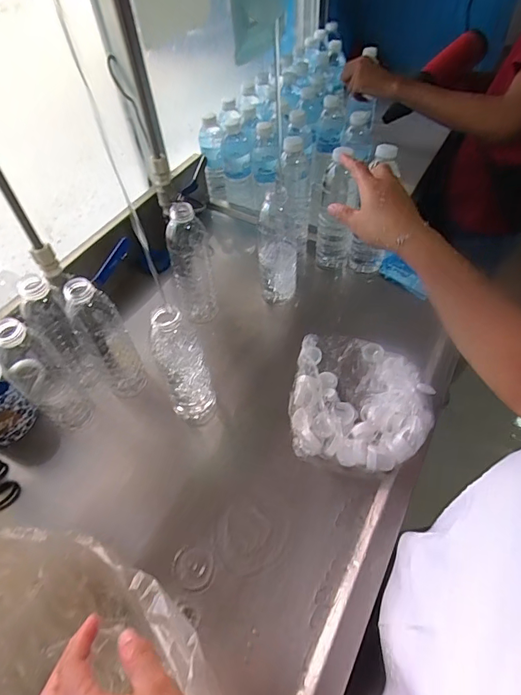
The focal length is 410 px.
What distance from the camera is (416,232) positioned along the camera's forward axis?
439 mm

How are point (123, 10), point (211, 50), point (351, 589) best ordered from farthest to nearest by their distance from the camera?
point (211, 50) → point (123, 10) → point (351, 589)

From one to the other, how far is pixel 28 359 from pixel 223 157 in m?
0.559

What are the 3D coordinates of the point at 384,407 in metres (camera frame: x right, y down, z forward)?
(0.169, 0.082, 0.564)

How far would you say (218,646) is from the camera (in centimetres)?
44.1

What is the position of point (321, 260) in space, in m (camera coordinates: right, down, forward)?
(0.115, -0.163, 0.775)

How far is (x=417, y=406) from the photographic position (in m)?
0.548

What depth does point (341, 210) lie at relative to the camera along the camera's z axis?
0.502 m

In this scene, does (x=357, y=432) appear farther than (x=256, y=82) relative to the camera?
No

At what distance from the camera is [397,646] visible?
353 millimetres

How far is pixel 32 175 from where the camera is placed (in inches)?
26.30

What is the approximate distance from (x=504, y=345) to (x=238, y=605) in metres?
0.401

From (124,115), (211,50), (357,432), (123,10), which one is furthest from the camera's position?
(211,50)

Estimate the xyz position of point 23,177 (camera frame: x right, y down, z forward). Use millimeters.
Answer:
(-380, -272, 662)

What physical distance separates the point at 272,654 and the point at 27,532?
289 millimetres

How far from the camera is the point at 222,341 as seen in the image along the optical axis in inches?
30.45

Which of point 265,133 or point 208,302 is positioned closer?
point 208,302

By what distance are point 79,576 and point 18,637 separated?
3.00 inches

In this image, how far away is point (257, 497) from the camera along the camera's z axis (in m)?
0.531

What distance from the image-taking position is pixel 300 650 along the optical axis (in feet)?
1.415

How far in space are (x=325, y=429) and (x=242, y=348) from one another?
0.914ft

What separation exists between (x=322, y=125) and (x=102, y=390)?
709 mm

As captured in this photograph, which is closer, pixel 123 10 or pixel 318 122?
pixel 123 10
